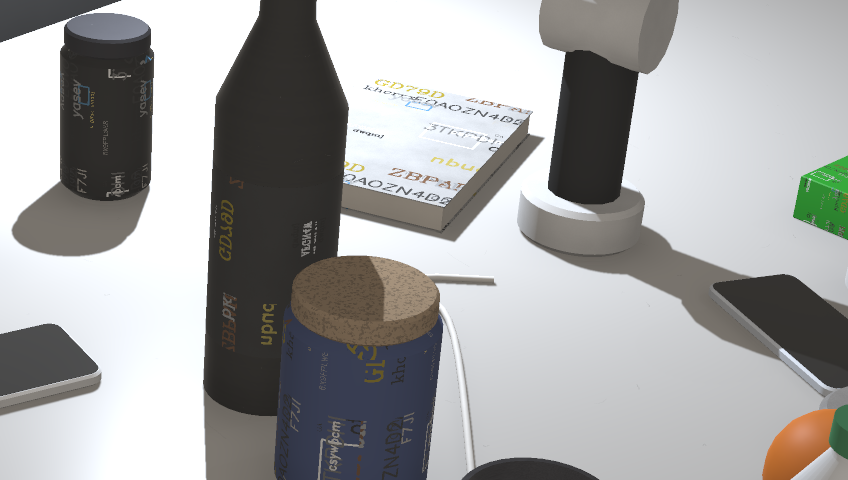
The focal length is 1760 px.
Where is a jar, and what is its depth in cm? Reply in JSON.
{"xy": [358, 372], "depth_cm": 91.6}
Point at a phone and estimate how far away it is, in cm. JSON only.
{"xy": [791, 326], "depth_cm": 119.7}
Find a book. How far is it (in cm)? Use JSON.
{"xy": [423, 150], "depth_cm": 137.8}
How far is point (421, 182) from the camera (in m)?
1.323
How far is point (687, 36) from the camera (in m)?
1.757
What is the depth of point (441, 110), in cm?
145.8
